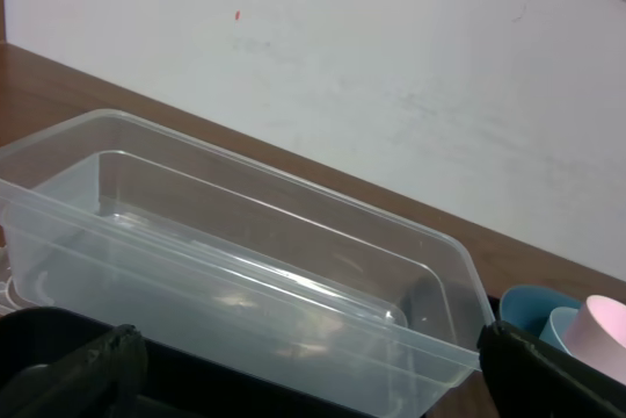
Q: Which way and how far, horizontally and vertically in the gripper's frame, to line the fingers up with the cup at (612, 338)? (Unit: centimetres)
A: 24.3 centimeters to the right and 15.2 centimeters down
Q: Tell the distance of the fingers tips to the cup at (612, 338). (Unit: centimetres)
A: 32.5 centimeters
